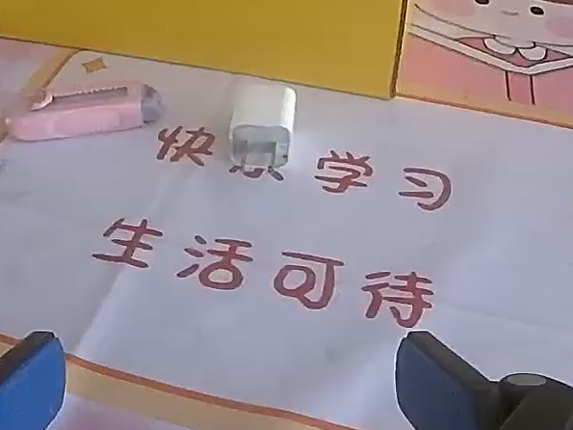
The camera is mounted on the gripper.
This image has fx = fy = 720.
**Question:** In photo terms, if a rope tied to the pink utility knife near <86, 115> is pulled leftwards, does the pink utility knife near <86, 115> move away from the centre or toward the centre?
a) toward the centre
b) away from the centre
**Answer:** b

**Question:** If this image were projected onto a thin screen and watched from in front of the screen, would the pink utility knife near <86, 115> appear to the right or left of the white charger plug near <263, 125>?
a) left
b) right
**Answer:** a

